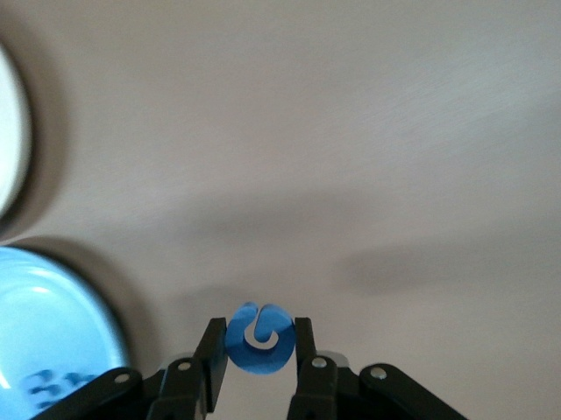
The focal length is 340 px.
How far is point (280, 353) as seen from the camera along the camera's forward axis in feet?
0.465

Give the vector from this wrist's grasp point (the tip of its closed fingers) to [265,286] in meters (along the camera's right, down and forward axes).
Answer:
(-0.002, -0.005, 0.084)

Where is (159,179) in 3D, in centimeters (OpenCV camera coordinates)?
(-9.1, -2.3, 25.0)

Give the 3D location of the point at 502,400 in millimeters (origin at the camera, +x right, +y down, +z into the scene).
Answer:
(152, 131, 233)

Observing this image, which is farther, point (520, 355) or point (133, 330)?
point (133, 330)

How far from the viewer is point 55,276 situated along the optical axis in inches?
10.28

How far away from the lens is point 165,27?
23.6 cm

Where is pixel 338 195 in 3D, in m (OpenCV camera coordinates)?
(0.038, -0.011, 0.232)

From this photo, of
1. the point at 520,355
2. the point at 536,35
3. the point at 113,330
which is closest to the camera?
the point at 536,35

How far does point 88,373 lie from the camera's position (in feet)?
0.901

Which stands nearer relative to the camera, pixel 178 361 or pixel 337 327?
pixel 178 361

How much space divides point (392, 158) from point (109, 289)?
0.236m

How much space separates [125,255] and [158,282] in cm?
3.3

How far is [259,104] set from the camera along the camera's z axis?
232 millimetres

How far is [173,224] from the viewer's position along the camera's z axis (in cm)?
25.3

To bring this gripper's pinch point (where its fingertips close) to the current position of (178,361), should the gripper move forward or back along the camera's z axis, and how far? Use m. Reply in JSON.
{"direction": "back", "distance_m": 0.046}

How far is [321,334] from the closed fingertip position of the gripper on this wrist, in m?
0.096

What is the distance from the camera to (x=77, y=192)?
262 mm

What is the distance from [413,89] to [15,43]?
291mm

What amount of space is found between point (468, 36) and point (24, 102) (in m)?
0.313

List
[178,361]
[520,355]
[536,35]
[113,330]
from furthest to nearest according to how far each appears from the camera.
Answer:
[113,330], [520,355], [536,35], [178,361]

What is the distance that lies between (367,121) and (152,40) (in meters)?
0.161

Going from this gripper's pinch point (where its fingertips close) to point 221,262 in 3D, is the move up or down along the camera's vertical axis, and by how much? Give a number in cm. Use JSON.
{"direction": "up", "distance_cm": 2.2}

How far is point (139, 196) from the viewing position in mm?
254

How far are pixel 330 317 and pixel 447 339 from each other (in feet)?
0.266

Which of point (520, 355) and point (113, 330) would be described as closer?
point (520, 355)

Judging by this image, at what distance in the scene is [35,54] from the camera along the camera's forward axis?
0.825ft
